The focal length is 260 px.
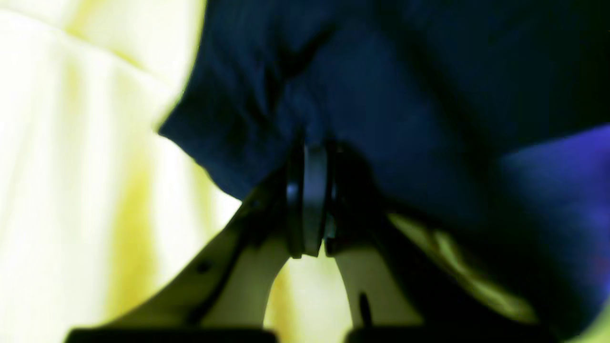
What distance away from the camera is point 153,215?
15.6cm

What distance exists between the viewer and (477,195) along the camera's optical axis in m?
0.111

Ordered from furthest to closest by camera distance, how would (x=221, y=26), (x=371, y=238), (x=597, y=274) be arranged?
(x=221, y=26)
(x=597, y=274)
(x=371, y=238)

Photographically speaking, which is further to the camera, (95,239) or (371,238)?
(95,239)

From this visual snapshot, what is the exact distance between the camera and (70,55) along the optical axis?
173mm

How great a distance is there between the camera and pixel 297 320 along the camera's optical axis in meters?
0.136

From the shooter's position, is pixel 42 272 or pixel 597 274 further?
pixel 42 272

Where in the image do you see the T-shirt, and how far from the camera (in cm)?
(381, 95), 12.0 cm

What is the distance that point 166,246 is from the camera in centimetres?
15.4

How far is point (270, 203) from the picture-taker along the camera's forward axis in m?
0.085

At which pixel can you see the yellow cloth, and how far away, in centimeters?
(71, 167), 17.2 centimeters

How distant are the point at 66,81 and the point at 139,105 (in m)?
0.067

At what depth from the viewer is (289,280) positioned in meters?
0.137

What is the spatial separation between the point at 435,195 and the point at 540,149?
4.6 centimetres

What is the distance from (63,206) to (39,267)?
5.1cm

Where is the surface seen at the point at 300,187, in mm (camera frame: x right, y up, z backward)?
(-3, -5, -93)

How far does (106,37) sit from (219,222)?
0.468ft

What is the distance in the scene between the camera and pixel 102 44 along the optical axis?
16.6 cm

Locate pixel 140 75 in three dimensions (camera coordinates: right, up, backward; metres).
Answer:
(-0.105, 0.061, -0.159)
